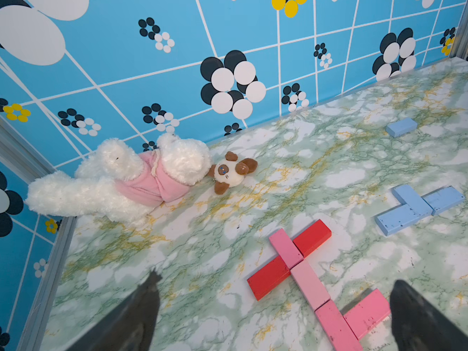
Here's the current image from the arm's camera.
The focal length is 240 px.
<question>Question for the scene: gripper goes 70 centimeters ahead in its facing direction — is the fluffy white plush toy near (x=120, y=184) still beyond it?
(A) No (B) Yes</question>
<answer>A</answer>
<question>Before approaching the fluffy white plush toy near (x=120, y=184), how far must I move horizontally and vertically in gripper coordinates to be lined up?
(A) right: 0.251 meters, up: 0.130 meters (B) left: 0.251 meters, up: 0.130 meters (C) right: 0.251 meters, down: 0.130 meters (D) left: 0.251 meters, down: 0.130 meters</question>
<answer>D</answer>
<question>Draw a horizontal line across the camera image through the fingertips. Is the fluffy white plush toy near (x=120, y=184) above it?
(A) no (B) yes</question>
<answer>B</answer>
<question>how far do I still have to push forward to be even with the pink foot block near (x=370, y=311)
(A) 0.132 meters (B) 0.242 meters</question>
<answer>A</answer>
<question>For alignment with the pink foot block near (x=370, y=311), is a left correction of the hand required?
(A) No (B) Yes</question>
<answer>A</answer>
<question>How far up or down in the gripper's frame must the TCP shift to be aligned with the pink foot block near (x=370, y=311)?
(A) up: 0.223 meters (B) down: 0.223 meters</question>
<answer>B</answer>
